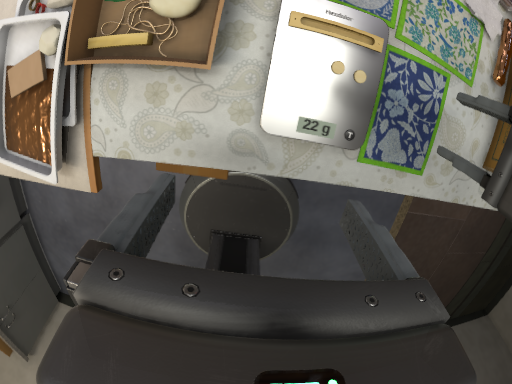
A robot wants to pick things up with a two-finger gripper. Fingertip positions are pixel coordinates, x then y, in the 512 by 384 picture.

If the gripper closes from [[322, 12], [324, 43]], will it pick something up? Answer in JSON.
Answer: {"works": true}

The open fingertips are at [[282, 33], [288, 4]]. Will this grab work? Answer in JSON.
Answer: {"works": false, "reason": "slips"}

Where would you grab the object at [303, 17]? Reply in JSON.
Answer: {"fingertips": [[334, 46], [339, 17]]}

